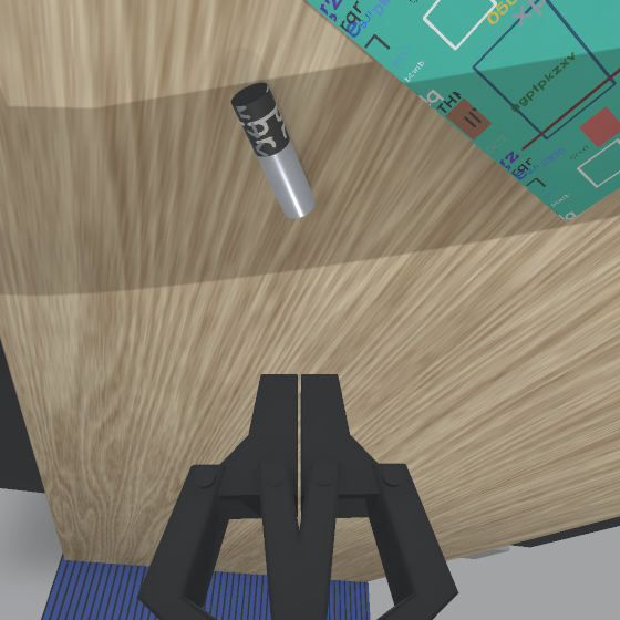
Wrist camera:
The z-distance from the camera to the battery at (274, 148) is 20.2 cm.
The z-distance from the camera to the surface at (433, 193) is 24.1 cm.
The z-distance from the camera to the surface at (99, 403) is 45.0 cm.
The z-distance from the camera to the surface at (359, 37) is 15.8 cm.
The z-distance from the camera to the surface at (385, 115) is 20.7 cm.
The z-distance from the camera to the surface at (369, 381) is 40.6 cm.
